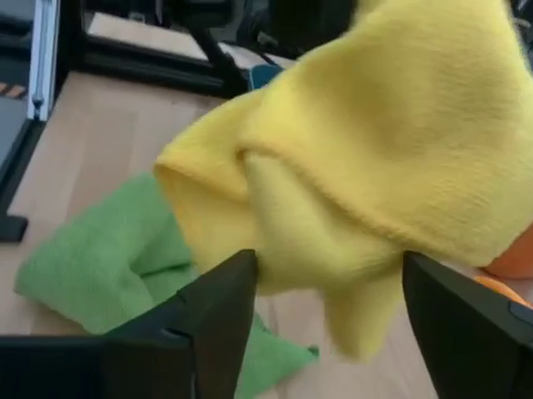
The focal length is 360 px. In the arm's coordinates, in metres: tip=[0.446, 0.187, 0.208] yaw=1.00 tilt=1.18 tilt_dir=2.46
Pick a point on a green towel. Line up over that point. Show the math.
Green towel: at (110, 267)
Going straight down, the gripper lands at: (332, 262)
Gap right in the image ≈ -0.101 m
Gap up in the image ≈ 0.071 m
Image right, in the arm's axes = (cos(yaw), sin(yaw)) = (cos(1.00), sin(1.00)) = (0.540, 0.841)
Image up, in the arm's axes = (-sin(yaw), cos(yaw)) = (-0.841, 0.540)
Move = gap right × image right + gap up × image up = -0.101 × (0.540, 0.841) + 0.071 × (-0.841, 0.540) = (-0.114, -0.047) m
New position = tip + move = (0.446, 0.187) + (-0.114, -0.047) = (0.332, 0.140) m
Length of the move = √((-0.114)² + (-0.047)²) = 0.123 m
Lined up already (within 0.02 m)? 0.123 ≥ 0.02, so no
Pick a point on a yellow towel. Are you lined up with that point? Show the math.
Yellow towel: at (383, 155)
Going straight down, the gripper lands at: (332, 262)
Gap right in the image ≈ 0.009 m
Gap up in the image ≈ 0.023 m
Image right, in the arm's axes = (cos(yaw), sin(yaw)) = (cos(1.00), sin(1.00)) = (0.540, 0.841)
Image up, in the arm's axes = (-sin(yaw), cos(yaw)) = (-0.841, 0.540)
Move = gap right × image right + gap up × image up = 0.009 × (0.540, 0.841) + 0.023 × (-0.841, 0.540) = (-0.014, 0.020) m
New position = tip + move = (0.446, 0.187) + (-0.014, 0.020) = (0.432, 0.207) m
Length of the move = √((-0.014)² + 0.020²) = 0.024 m
Lined up (within 0.02 m)? 0.024 ≥ 0.02, so no
